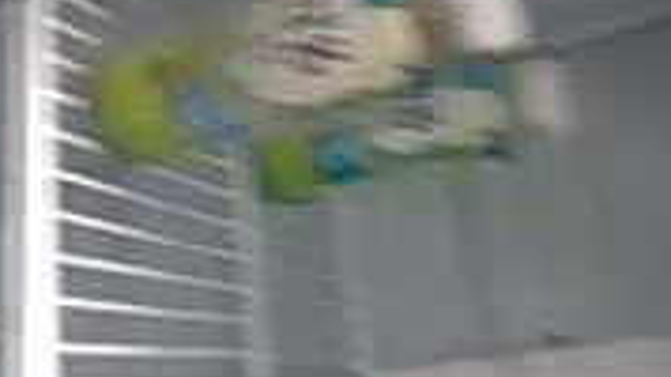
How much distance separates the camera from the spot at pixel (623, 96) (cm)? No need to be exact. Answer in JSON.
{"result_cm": 56}
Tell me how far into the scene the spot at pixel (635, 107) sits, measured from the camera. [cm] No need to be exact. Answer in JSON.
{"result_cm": 55}
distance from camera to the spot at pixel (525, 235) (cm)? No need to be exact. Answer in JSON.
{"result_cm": 58}
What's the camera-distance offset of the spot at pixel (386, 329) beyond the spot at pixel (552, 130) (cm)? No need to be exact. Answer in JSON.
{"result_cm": 17}
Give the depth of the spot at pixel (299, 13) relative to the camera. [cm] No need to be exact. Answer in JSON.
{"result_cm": 31}
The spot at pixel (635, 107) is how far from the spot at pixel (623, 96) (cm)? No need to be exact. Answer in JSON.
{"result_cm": 1}
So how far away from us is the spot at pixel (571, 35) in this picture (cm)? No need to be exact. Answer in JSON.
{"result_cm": 55}
